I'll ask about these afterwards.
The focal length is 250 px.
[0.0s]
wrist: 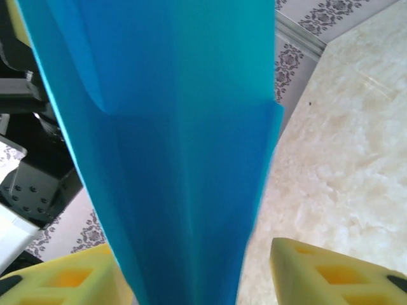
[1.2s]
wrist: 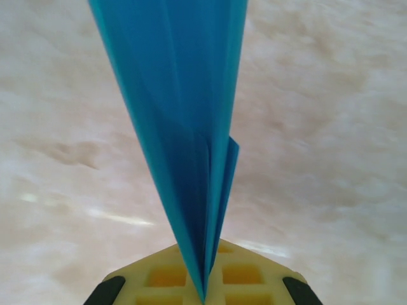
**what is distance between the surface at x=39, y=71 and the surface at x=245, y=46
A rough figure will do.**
About 24 centimeters.

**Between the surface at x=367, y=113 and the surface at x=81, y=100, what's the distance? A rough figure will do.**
About 34 centimeters.

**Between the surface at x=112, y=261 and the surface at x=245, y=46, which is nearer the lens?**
The surface at x=112, y=261.

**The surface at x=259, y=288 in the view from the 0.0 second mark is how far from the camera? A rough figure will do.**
About 46 centimeters.

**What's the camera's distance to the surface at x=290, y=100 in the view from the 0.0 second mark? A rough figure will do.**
About 72 centimeters.

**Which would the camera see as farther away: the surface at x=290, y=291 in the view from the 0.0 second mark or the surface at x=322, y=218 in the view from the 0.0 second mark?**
The surface at x=322, y=218 in the view from the 0.0 second mark.

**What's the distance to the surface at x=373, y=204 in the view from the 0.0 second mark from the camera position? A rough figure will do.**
About 33 centimeters.

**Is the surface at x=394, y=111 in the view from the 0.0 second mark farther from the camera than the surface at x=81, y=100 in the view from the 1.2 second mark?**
Yep.

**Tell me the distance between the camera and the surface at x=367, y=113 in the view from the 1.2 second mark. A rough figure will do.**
About 31 centimeters.

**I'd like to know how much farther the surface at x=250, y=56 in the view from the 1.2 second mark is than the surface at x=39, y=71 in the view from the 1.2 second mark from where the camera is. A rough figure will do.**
About 4 centimeters.

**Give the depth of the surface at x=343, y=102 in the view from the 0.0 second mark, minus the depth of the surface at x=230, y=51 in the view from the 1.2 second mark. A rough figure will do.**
20 centimeters.

